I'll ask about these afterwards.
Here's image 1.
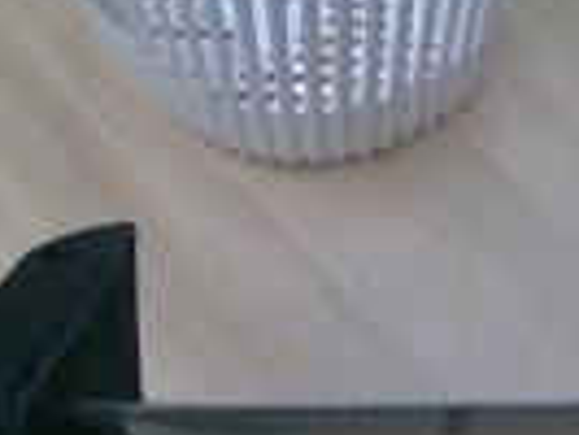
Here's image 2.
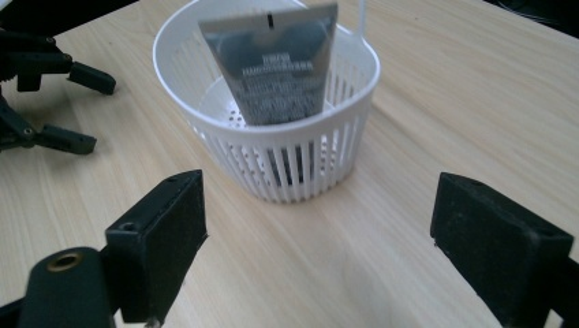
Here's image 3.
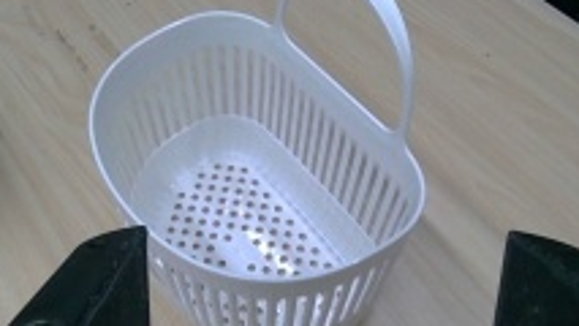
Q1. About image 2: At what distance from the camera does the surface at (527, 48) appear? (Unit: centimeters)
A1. Estimated at 31.3 cm.

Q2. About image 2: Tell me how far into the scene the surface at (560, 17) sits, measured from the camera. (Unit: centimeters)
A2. 126.6 cm or so.

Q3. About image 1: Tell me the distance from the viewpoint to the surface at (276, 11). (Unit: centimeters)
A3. Roughly 22.7 cm.

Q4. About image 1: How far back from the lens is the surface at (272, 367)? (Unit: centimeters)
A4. That's 26.1 cm.

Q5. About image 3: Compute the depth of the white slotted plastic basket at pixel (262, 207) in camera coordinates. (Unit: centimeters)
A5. 35.6 cm from the camera.

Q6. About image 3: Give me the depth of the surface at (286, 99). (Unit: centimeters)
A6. That's 31.9 cm.

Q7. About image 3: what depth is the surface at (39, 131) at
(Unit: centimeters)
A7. About 38.7 cm from the camera.

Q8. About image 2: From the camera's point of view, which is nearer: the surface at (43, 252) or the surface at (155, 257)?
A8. That's the surface at (155, 257).

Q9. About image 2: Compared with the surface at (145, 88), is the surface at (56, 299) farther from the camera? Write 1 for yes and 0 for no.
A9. 0

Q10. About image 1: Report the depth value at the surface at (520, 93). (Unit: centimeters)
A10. 30.5 cm from the camera.

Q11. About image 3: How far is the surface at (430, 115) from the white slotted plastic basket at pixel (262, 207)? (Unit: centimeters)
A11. ~13.8 cm

